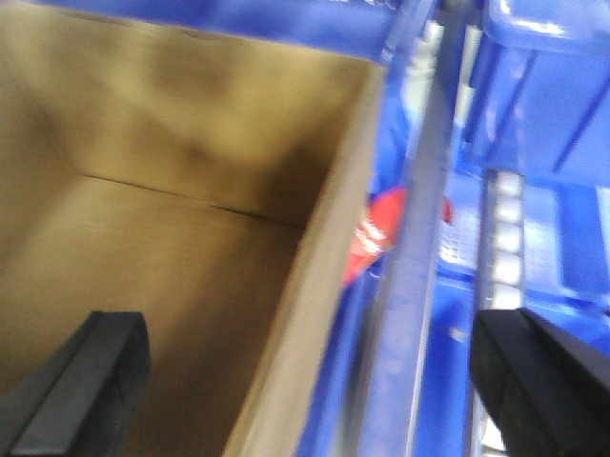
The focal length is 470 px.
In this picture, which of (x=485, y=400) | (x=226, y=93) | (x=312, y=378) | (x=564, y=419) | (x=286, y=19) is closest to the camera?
(x=564, y=419)

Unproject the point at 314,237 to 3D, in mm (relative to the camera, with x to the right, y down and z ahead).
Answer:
(5, 11, 222)

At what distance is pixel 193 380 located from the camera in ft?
1.247

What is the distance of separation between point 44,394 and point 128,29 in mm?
332

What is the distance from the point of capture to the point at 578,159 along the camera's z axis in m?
0.476

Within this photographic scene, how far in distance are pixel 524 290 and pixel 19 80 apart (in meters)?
0.488

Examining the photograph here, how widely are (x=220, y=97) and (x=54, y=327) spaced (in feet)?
0.793

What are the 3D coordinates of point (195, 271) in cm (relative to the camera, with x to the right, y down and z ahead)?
(-10.2, 5.5, 44.7)

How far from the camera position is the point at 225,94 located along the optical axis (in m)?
0.387

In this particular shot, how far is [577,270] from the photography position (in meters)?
0.941

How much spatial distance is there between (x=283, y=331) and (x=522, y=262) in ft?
1.104

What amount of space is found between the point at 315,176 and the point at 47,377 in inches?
13.70

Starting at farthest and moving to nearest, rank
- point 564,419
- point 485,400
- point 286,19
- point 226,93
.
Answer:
point 286,19 > point 226,93 > point 485,400 > point 564,419

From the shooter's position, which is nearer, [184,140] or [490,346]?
[490,346]

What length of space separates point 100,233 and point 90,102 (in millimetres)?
129

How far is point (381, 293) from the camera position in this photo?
16.02 inches

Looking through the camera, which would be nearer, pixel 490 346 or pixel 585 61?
pixel 490 346

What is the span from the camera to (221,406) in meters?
0.360

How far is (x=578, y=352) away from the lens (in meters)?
0.092

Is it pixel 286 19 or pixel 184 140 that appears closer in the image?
pixel 184 140

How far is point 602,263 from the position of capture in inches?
35.08

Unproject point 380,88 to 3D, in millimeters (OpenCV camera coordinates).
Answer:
(52, -84, 316)

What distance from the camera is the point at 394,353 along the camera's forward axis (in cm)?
35.6
